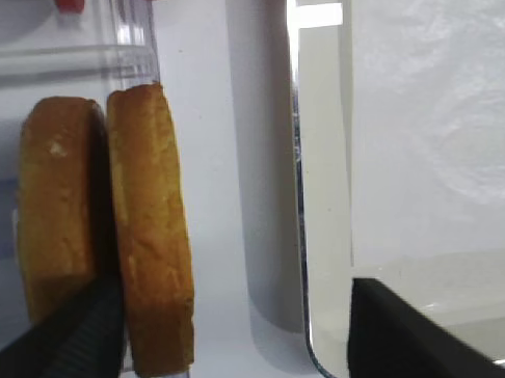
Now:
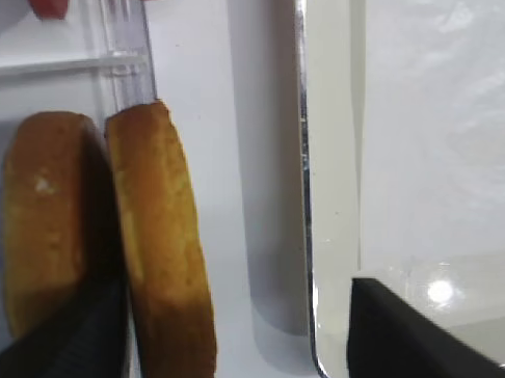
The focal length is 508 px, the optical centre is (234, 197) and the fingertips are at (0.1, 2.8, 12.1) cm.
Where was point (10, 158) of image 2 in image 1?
[29, 126]
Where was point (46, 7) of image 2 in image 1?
out of view
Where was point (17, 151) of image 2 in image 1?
[34, 121]
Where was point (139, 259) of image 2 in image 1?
[125, 203]
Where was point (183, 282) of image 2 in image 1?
[164, 226]
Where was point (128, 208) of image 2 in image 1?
[118, 160]
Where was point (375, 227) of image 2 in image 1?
[367, 225]
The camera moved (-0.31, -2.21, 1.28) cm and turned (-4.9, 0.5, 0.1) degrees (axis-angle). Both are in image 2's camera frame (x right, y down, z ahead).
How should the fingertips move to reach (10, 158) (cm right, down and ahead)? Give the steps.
Same point in image 1: (29, 126)
Lens distortion: small
With the camera's turn undone = (29, 126) rotated by (4.9, -0.5, -0.1) degrees = (20, 81)
Parallax in y = 81 - 158 = -77 px
Pixels from centre = 81 - 197 = -116 px
Depth = (focal length * move down - pixels from centre * move ahead) / parallax = (508 * (-2.21) - (-116) * 1.28) / (-77) = (-1122.68 - (-148.48)) / (-77) = -974.2 / (-77) = 12.7 cm
Right of the camera = (x - centre x) * depth / focal length = (10 - 234) * 12.7 / 508 = -5.6 cm
Down from the camera = (y - centre y) * depth / focal length = (158 - 197) * 12.7 / 508 = -1.0 cm
Offset = (right, down, depth) - fingertips = (-5.6, -1.0, 12.7) - (0.1, 2.8, 12.1) = (-5.7, -3.8, 0.6) cm
Would closing now pinch that exact spot? no
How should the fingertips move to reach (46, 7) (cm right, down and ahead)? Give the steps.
Same point in image 1: out of view, so can't triangulate
Depth: about 13.6 cm
Right of the camera = (x - centre x) * depth / focal length = (46 - 234) * 13.6 / 508 = -5.0 cm
Down from the camera = (y - centre y) * depth / focal length = (7 - 197) * 13.6 / 508 = -5.1 cm
Offset = (right, down, depth) - fingertips = (-5.0, -5.1, 13.6) - (0.1, 2.8, 12.1) = (-5.1, -7.9, 1.5) cm
Would closing now pinch that exact spot? no
